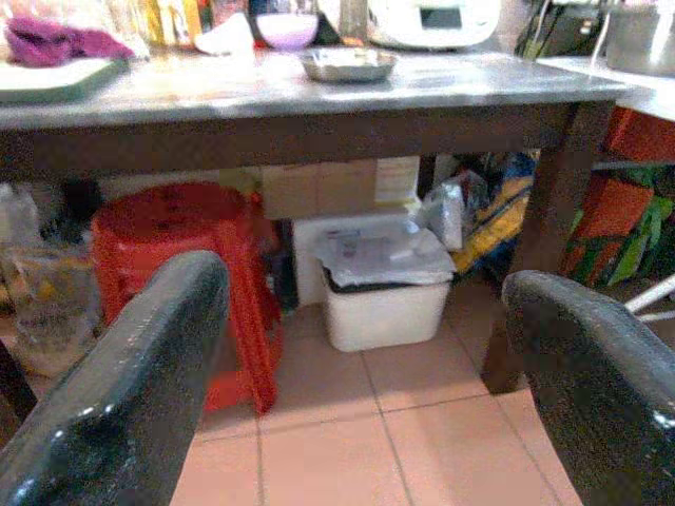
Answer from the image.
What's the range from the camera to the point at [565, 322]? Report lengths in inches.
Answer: Around 3.0 in.
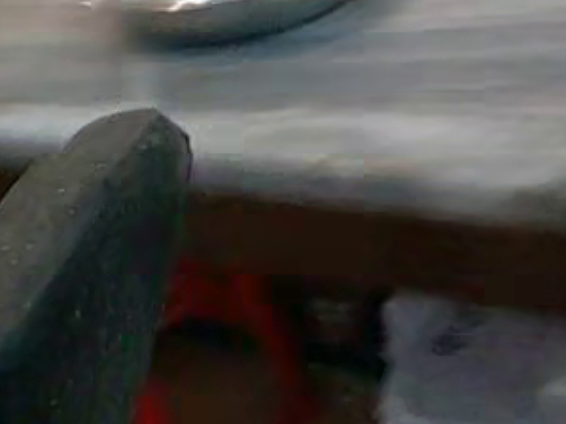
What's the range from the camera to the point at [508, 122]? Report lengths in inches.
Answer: Around 9.8 in.
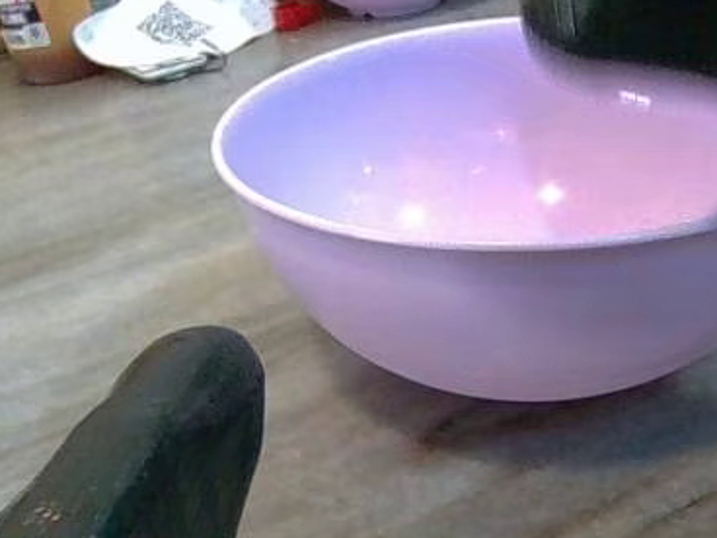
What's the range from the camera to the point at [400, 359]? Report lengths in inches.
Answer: Around 6.2 in.
